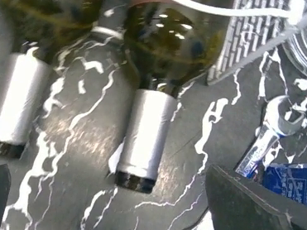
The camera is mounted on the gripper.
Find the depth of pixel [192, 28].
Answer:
9.5 inches
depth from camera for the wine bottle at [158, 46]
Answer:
9.5 inches
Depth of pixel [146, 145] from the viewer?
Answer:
9.5 inches
